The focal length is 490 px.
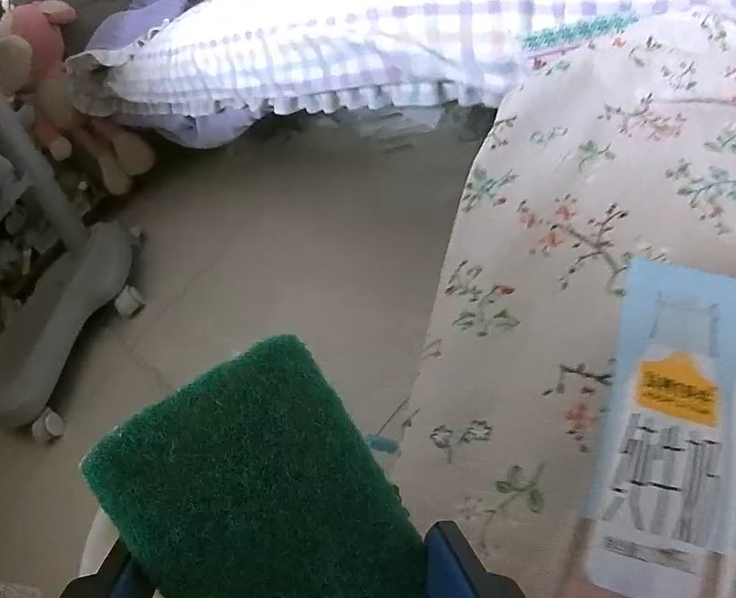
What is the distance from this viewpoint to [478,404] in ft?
0.617

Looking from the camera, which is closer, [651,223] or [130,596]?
[130,596]

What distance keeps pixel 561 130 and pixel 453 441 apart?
0.207 meters

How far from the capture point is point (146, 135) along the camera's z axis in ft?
4.278

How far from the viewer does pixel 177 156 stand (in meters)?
1.458

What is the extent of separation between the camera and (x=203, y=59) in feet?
2.552

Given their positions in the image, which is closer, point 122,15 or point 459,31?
point 459,31

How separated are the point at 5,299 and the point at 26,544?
3.025ft

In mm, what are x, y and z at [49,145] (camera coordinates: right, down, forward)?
(-917, -519, 1218)

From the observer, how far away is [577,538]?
0.106 m

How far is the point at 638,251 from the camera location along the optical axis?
0.201 meters

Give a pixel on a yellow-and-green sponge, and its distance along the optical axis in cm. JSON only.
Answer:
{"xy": [263, 530], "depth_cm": 9.2}

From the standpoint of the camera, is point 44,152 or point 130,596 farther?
point 44,152

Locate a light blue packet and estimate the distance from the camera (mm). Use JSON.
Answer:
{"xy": [678, 426], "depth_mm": 114}

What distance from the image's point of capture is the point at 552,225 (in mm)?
233

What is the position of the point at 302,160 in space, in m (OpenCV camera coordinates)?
(-0.139, -0.320, 1.096)

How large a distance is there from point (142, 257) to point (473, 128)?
0.820 meters

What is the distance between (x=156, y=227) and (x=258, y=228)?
407mm

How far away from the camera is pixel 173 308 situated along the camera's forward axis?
918 mm
